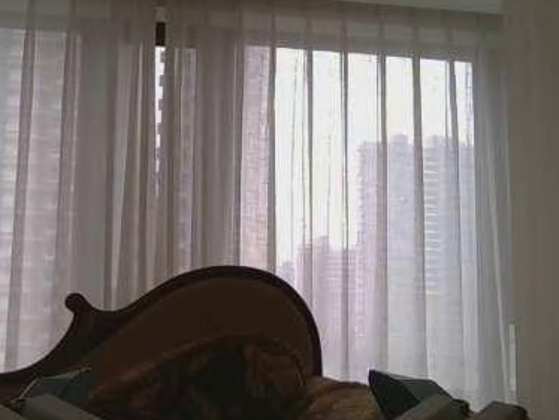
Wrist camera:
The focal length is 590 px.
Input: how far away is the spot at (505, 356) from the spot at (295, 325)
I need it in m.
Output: 1.368 m or so.
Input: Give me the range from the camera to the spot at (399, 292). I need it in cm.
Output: 267.2 cm, roughly.
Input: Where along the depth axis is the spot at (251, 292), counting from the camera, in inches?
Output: Its depth is about 74.3 in.
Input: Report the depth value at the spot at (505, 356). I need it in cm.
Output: Depth: 278.7 cm.
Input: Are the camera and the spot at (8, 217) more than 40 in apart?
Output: yes
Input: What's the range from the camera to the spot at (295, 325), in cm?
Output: Estimated at 188.5 cm.
